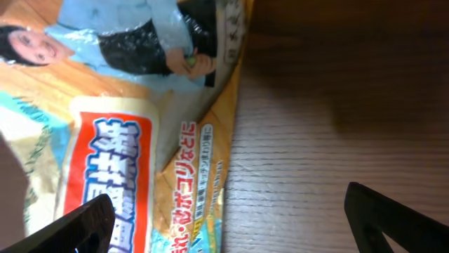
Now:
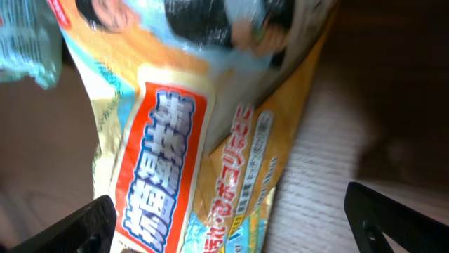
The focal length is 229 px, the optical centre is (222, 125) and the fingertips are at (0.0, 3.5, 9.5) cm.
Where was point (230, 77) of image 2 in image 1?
[171, 98]
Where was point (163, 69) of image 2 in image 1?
[99, 98]
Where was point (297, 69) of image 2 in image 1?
[226, 85]
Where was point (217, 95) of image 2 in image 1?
[161, 116]
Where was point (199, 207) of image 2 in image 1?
[160, 223]
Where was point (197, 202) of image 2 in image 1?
[157, 218]
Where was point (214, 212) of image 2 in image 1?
[175, 223]
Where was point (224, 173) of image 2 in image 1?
[179, 184]
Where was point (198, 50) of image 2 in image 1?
[135, 77]
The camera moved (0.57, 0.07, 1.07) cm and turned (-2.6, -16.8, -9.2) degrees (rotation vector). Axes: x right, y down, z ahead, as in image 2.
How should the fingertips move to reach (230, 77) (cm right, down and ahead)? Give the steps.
Match in image 1: (171, 98)
Lens distortion: small
Without the rotation = (171, 98) rotated by (2.6, 16.8, 9.2) degrees = (244, 86)
Disparity in x = 244 - 230 = 14 px
Pixels from centre = 244 - 222 = 22 px
Depth = (focal length × move right - pixels from centre × move ahead) / disparity = (229 × 0.57 - 22 × 1.07) / 14 = (130.53 - 23.54) / 14 = 106.99 / 14 = 7.6 cm
Right of the camera = (x - centre x) × depth / focal length = (230 - 222) × 7.6 / 229 = 0.3 cm
Down from the camera = (y - centre y) × depth / focal length = (77 - 125) × 7.6 / 229 = -1.6 cm
Offset = (right, down, depth) - fingertips = (0.3, -1.6, 7.6) - (0.0, 3.5, 9.5) = (0.3, -5.1, -1.9) cm
Between the fingers? no
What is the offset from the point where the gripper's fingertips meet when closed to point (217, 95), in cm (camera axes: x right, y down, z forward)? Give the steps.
Match in image 1: (161, 116)
Lens distortion: small
Without the rotation = (161, 116) rotated by (2.6, 16.8, 9.2) degrees = (232, 102)
Disparity in x = 232 - 217 = 15 px
Pixels from centre = 232 - 222 = 10 px
Depth = (focal length × move right - pixels from centre × move ahead) / disparity = (229 × 0.57 - 10 × 1.07) / 15 = (130.53 - 10.7) / 15 = 119.83 / 15 = 8.0 cm
Right of the camera = (x - centre x) × depth / focal length = (217 - 222) × 8.0 / 229 = -0.2 cm
Down from the camera = (y - centre y) × depth / focal length = (95 - 125) × 8.0 / 229 = -1.0 cm
Offset = (right, down, depth) - fingertips = (-0.2, -1.0, 8.0) - (0.0, 3.5, 9.5) = (-0.2, -4.5, -1.5) cm
Between the fingers? no
